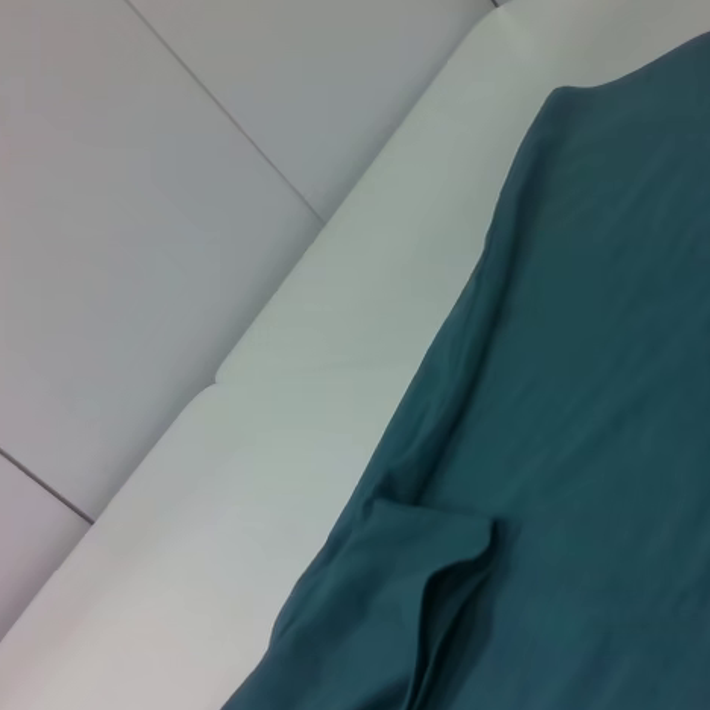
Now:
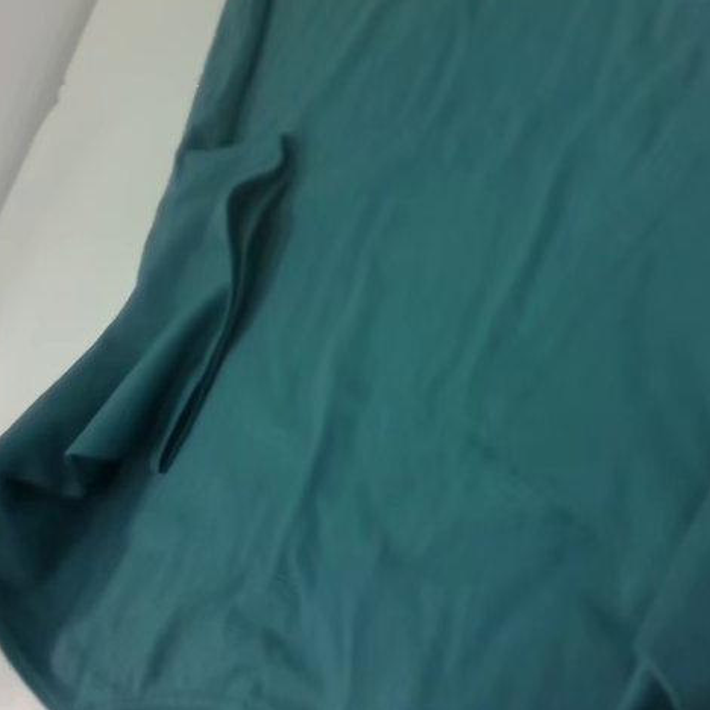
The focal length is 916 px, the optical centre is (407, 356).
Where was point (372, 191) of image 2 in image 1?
[613, 634]
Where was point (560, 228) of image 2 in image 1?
out of view
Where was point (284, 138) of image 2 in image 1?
[495, 522]
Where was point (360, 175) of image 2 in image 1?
[596, 603]
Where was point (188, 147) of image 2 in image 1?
[378, 493]
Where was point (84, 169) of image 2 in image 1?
[240, 458]
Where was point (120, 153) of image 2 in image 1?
[285, 457]
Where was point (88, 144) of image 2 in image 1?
[250, 433]
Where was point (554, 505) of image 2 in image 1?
out of view
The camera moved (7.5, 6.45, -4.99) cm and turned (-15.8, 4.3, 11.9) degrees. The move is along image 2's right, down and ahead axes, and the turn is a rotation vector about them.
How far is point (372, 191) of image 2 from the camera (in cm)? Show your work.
Same point in image 1: (613, 634)
Lens distortion: small
Without the rotation = (613, 634) rotated by (15.8, -4.3, -11.9) degrees = (560, 334)
Shift in x = 560 − 372 = 188 px
Pixels from centre = 560 − 407 = 153 px
Depth = (focal length × move right − pixels from centre × move ahead) / shift = (916 × 7.5 − 153 × (-4.99)) / 188 = (6870 − (-763.47)) / 188 = 7633.47 / 188 = 40.6 cm
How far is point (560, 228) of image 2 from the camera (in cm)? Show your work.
Same point in image 1: out of view, so can't triangulate
Depth ≈ 31.8 cm
